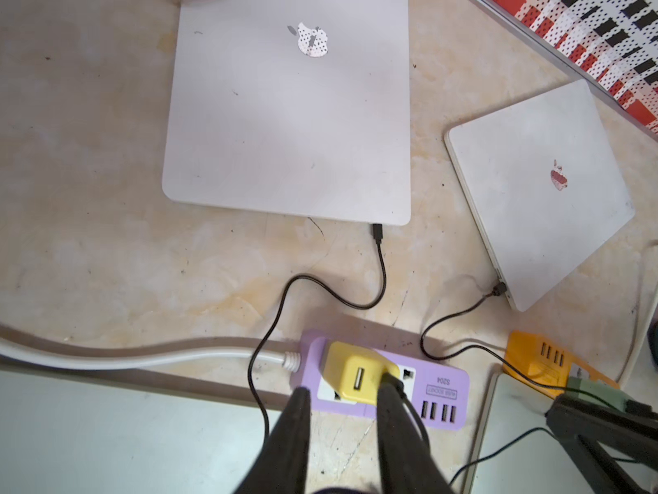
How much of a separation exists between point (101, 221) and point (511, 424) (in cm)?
41.0

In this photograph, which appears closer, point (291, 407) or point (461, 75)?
point (291, 407)

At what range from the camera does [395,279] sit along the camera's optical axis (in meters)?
0.27

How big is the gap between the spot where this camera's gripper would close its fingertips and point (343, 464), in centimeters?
18.8

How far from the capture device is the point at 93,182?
7.99 inches

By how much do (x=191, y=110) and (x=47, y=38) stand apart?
0.10 meters

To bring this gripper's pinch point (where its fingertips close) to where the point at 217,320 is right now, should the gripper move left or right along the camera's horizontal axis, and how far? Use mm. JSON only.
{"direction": "left", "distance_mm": 90}

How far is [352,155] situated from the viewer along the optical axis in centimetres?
25.6

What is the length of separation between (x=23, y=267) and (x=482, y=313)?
391mm

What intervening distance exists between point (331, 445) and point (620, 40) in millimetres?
663

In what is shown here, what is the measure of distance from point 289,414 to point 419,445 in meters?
0.04

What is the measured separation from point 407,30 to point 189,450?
407 mm

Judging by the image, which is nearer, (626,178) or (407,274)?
(407,274)

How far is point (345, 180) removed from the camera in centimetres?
25.1

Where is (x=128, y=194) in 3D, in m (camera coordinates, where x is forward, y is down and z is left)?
(0.209, -0.036, 0.147)

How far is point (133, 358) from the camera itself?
0.19 m

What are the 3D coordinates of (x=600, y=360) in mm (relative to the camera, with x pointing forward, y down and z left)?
(361, 144, -369)

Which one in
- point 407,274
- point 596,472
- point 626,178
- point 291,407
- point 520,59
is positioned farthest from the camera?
point 626,178

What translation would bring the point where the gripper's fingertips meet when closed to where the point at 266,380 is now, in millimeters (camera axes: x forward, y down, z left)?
(129, 50, 53)

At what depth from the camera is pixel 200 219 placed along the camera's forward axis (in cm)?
22.2

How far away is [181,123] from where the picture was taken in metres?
0.21

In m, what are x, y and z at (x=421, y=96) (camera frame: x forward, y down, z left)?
(0.309, -0.159, -0.105)

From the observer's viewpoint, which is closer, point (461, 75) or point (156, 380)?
point (156, 380)

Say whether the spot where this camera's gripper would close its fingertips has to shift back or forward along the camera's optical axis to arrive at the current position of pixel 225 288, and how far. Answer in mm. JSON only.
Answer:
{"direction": "forward", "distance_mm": 128}

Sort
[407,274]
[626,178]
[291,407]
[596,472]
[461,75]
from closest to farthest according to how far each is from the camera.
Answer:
1. [291,407]
2. [596,472]
3. [407,274]
4. [461,75]
5. [626,178]

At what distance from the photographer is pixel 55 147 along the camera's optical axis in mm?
198

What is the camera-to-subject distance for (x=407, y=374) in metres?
0.24
